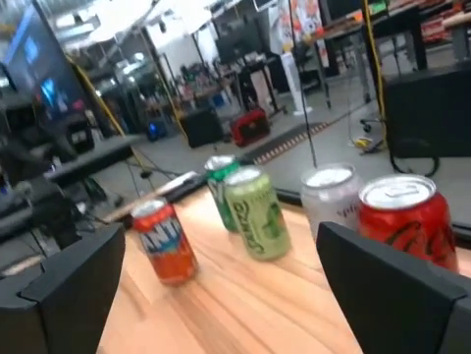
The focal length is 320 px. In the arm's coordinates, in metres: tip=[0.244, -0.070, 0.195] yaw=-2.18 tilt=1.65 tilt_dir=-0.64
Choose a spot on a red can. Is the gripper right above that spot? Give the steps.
Red can: pixel (405, 211)
Spot straight below the gripper: below the image
Error right in the image ≈ 0.124 m
Error up in the image ≈ 0.122 m
Image right, in the arm's axes = (cos(yaw), sin(yaw)) = (cos(-2.18), sin(-2.18)) = (-0.572, -0.820)
Image up, in the arm's axes = (-sin(yaw), cos(yaw)) = (0.820, -0.572)
Move = error right × image right + error up × image up = 0.124 × (-0.572, -0.820) + 0.122 × (0.820, -0.572) = (0.029, -0.171) m
Goal = tip + move = (0.244, -0.070) + (0.029, -0.171) = (0.273, -0.241) m
Length of the move = √(0.029² + (-0.171)²) = 0.173 m
Lined up (within 0.02 m)? 0.173 ≥ 0.02, so no
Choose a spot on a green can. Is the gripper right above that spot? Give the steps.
Green can: pixel (250, 195)
Spot straight below the gripper: below the image
Error right in the image ≈ 0.027 m
Error up in the image ≈ 0.288 m
Image right, in the arm's axes = (cos(yaw), sin(yaw)) = (cos(-2.18), sin(-2.18)) = (-0.572, -0.820)
Image up, in the arm's axes = (-sin(yaw), cos(yaw)) = (0.820, -0.572)
Move = error right × image right + error up × image up = 0.027 × (-0.572, -0.820) + 0.288 × (0.820, -0.572) = (0.221, -0.187) m
Goal = tip + move = (0.244, -0.070) + (0.221, -0.187) = (0.465, -0.257) m
Length of the move = √(0.221² + (-0.187)²) = 0.289 m
Lined up (within 0.02 m)? 0.289 ≥ 0.02, so no
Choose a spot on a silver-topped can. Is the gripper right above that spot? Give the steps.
Silver-topped can: pixel (331, 185)
Spot straight below the gripper: below the image
Error right in the image ≈ 0.101 m
Error up in the image ≈ 0.202 m
Image right, in the arm's axes = (cos(yaw), sin(yaw)) = (cos(-2.18), sin(-2.18)) = (-0.572, -0.820)
Image up, in the arm's axes = (-sin(yaw), cos(yaw)) = (0.820, -0.572)
Move = error right × image right + error up × image up = 0.101 × (-0.572, -0.820) + 0.202 × (0.820, -0.572) = (0.108, -0.198) m
Goal = tip + move = (0.244, -0.070) + (0.108, -0.198) = (0.352, -0.268) m
Length of the move = √(0.108² + (-0.198)²) = 0.226 m
Lined up (within 0.02 m)? 0.226 ≥ 0.02, so no
